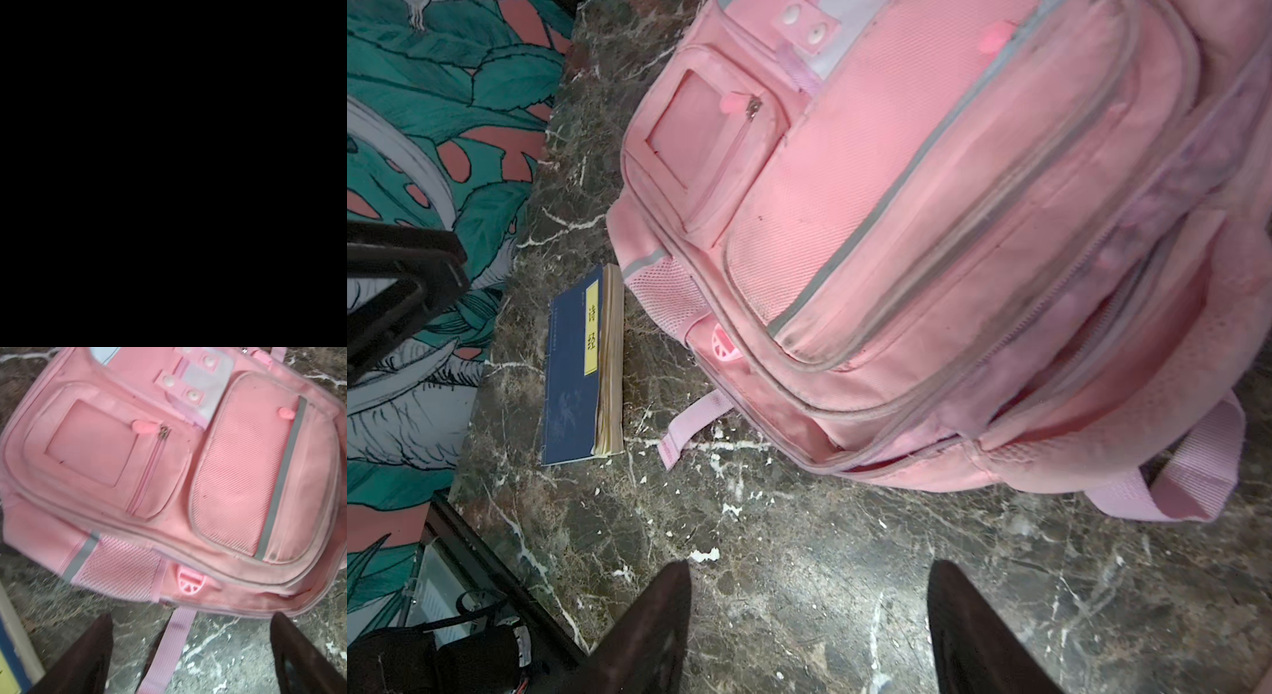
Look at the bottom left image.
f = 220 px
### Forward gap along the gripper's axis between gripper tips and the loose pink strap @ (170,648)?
89 millimeters

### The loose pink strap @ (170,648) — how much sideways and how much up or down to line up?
left 20 millimeters; down 163 millimeters

